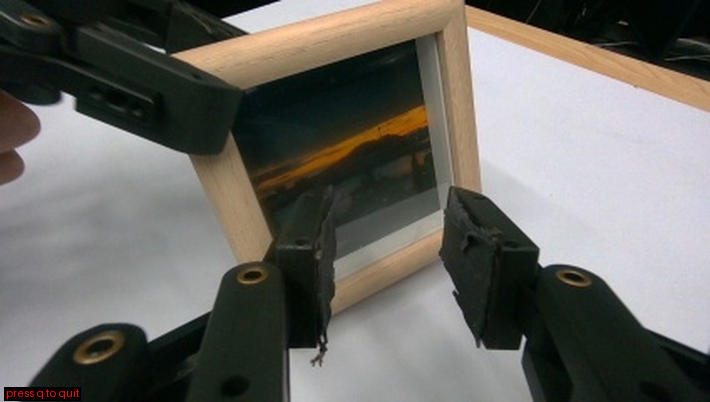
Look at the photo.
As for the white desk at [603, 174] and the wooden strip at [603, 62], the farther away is the wooden strip.
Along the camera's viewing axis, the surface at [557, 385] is sixty-four millimetres out.
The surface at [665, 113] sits two hundred seventy-seven millimetres from the camera.
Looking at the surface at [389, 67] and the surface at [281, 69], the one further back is the surface at [389, 67].
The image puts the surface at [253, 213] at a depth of one hundred twenty-five millimetres.
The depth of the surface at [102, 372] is fifty millimetres.
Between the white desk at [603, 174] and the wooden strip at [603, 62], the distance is two hundred eleven millimetres.
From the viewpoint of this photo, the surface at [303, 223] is eighty millimetres away.
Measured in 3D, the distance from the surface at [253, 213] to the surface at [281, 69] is fifty millimetres.
